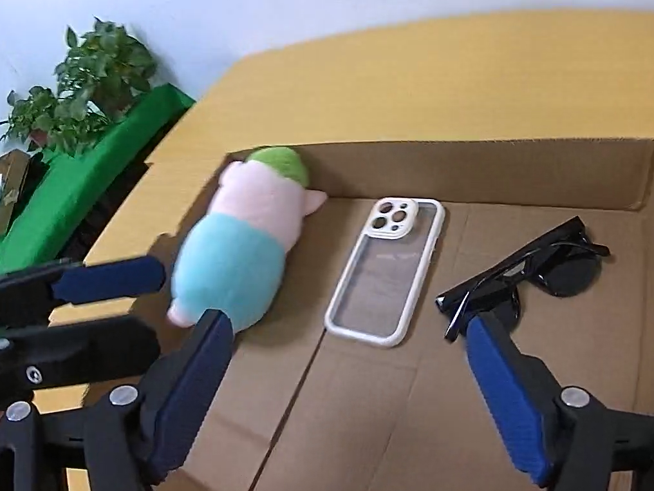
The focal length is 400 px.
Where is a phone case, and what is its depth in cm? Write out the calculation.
Pixel: (376, 295)
Edges: (359, 340), (410, 198)
Size in the image = sqrt((410 - 359)^2 + (340 - 198)^2) = 151 px
Real size: about 13.9 cm
Depth = focal length * real size / size in the image = 400 * 13.9 / 151 = 36.8 cm
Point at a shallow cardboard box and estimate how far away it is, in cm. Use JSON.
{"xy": [344, 466], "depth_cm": 25.5}
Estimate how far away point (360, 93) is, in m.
0.607
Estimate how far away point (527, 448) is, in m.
0.062
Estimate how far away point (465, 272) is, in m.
0.329
